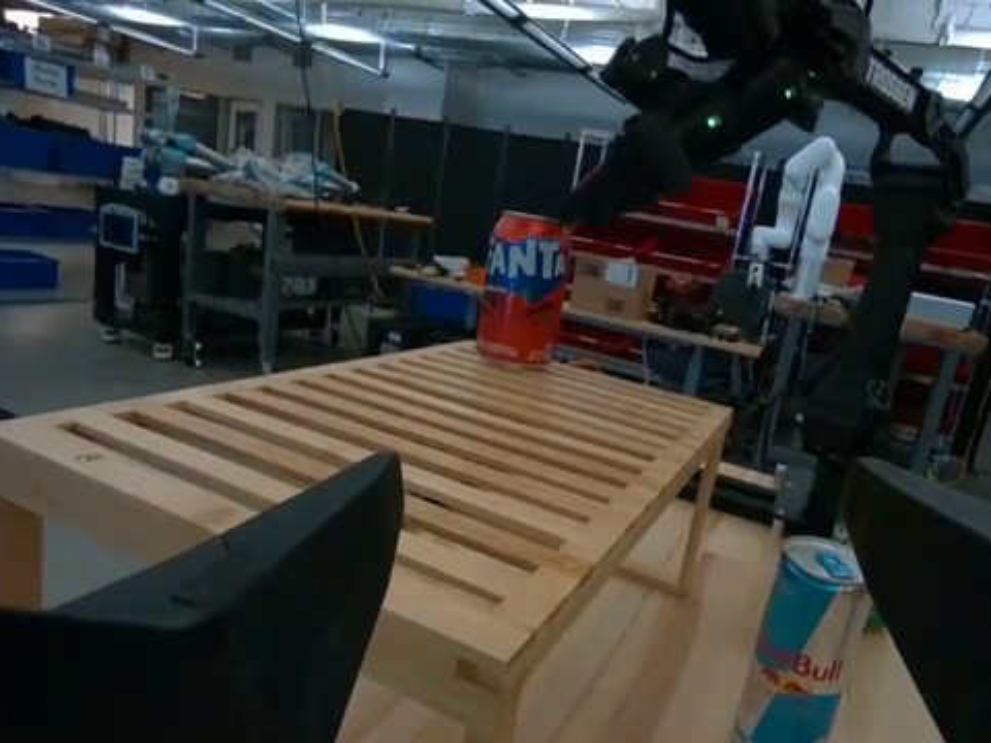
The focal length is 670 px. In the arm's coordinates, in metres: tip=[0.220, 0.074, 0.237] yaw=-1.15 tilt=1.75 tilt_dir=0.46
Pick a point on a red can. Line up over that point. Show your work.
Red can: pixel (531, 240)
Where the gripper would land: below the picture
Offset right in the picture ≈ -0.058 m
Offset up in the picture ≈ 0.415 m
Picture right, in the arm's axes = (cos(yaw), sin(yaw)) = (cos(-1.15), sin(-1.15)) = (0.408, -0.913)
Picture up, in the arm's axes = (-sin(yaw), cos(yaw)) = (0.913, 0.408)
Move = offset right * picture right + offset up * picture up = -0.058 * (0.408, -0.913) + 0.415 * (0.913, 0.408) = (0.355, 0.222) m
Goal = tip + move = (0.220, 0.074) + (0.355, 0.222) = (0.575, 0.296) m
Distance to move = sqrt(0.355^2 + 0.222^2) = 0.419 m
Lined up to begin with (within 0.02 m)? 0.419 >= 0.02, so no
